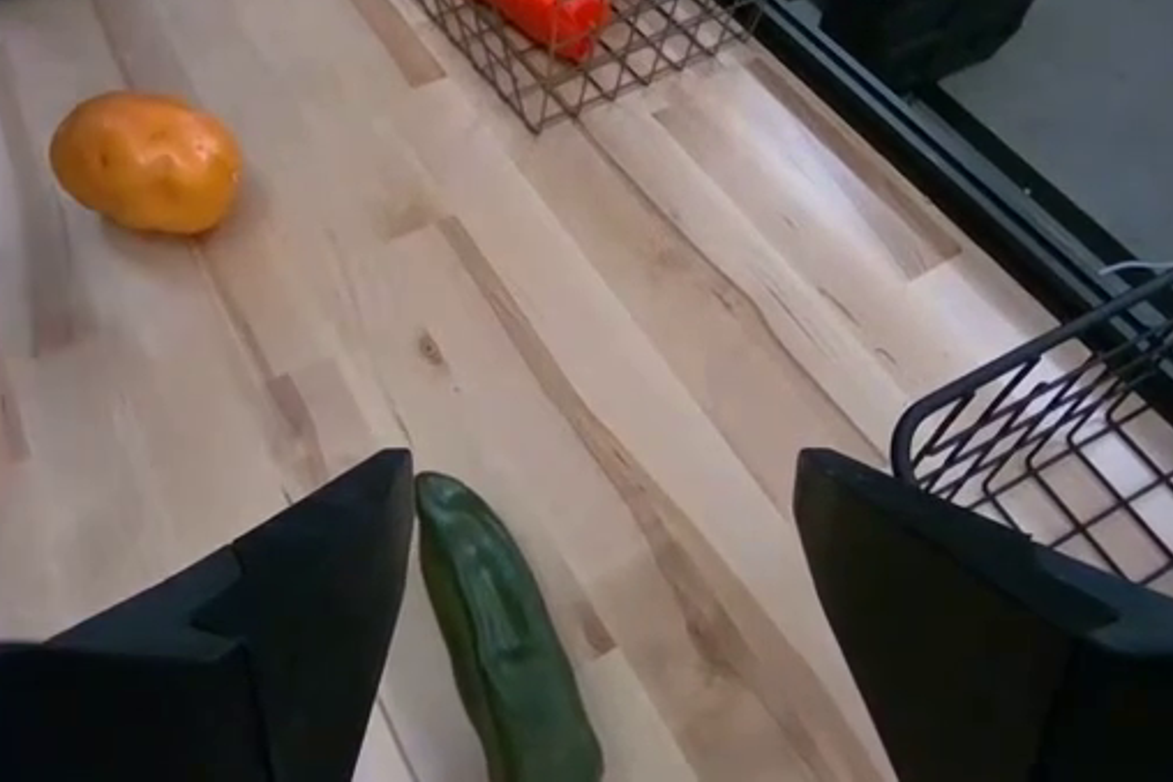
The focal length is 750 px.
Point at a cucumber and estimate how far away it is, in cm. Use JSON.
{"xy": [506, 628], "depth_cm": 25.6}
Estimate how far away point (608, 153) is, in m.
0.42
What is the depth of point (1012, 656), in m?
0.07
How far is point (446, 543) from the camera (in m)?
0.28
